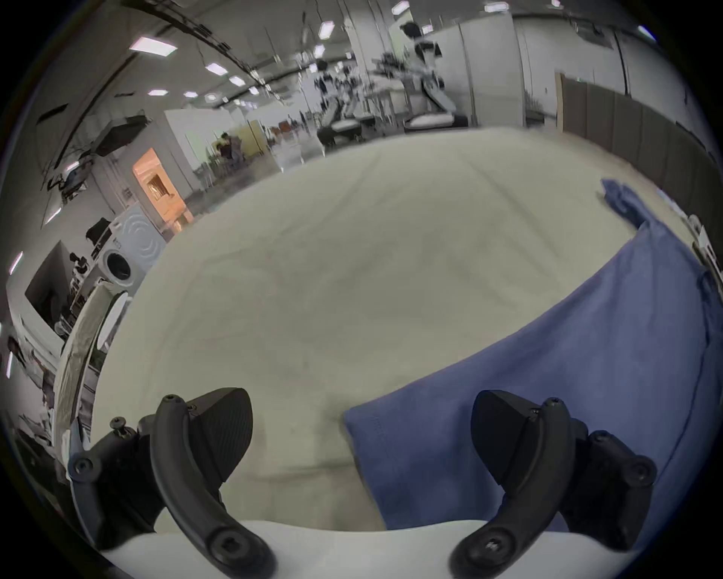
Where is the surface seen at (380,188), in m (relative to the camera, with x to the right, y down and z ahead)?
(0.029, -0.161, 0.314)

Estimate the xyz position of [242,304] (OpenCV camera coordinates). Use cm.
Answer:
(-13.3, 1.5, 21.6)

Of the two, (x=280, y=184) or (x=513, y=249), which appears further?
(x=280, y=184)

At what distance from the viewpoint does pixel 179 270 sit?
355 millimetres

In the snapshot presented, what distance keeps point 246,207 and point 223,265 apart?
0.241m

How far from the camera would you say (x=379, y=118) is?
144.21 inches

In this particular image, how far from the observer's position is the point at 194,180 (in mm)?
4584

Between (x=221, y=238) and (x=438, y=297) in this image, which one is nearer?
(x=438, y=297)

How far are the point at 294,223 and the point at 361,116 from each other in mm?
4793

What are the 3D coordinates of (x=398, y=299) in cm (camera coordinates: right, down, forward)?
(3.1, 0.7, 17.4)

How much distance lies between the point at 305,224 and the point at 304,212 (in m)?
0.042

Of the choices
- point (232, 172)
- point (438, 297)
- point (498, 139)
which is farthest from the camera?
point (232, 172)

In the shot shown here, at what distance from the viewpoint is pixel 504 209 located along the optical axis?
0.213m

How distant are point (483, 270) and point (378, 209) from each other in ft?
0.518

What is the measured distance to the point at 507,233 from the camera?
190 millimetres

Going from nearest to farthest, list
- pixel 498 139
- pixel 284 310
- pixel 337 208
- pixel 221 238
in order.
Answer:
pixel 284 310 → pixel 337 208 → pixel 221 238 → pixel 498 139

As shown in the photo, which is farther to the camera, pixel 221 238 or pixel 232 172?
pixel 232 172

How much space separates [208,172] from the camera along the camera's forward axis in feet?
16.044

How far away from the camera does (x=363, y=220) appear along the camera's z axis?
0.847ft

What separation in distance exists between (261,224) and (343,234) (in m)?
0.192

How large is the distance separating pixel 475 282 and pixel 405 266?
0.063m

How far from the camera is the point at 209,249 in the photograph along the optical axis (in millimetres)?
359

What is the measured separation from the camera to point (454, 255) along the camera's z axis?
18.5 cm
